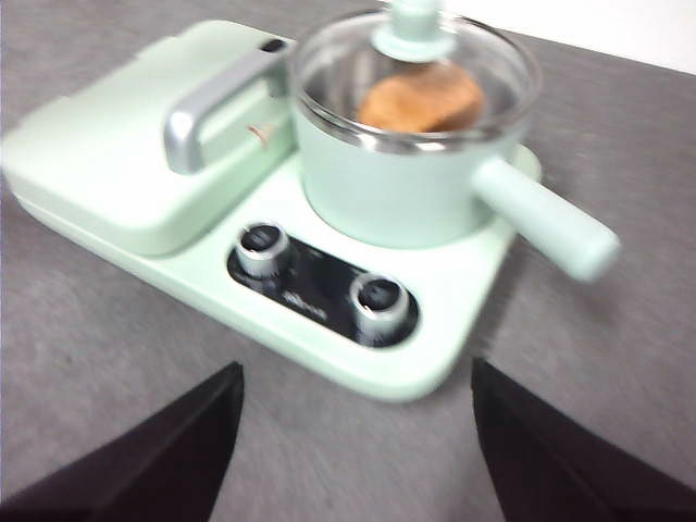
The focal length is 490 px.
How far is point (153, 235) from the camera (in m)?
0.312
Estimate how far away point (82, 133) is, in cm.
36.2
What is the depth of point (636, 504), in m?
0.066
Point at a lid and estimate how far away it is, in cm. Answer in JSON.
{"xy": [330, 49], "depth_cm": 34.6}
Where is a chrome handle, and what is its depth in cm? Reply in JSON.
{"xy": [187, 116], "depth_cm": 31.5}
